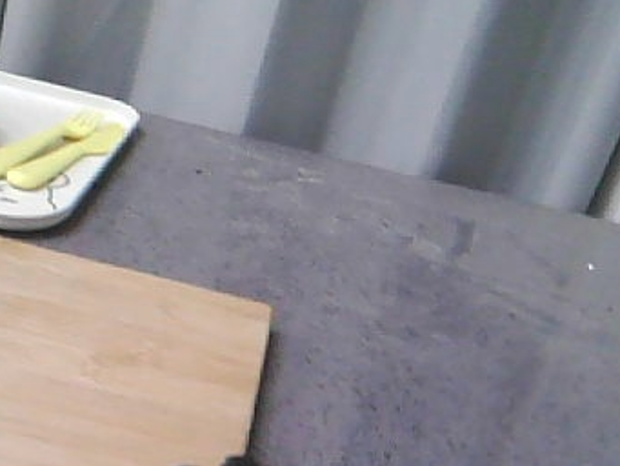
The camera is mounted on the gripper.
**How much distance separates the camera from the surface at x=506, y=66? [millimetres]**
805 mm.

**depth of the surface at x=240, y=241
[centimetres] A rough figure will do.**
That's 57 cm.

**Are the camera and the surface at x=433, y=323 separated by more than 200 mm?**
Yes

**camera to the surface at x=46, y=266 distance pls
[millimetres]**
438 mm from the camera.

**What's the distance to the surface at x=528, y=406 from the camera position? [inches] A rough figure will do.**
The surface at x=528, y=406 sits about 18 in away.

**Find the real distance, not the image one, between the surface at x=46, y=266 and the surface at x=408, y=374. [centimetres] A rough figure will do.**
About 19 cm, straight-line.

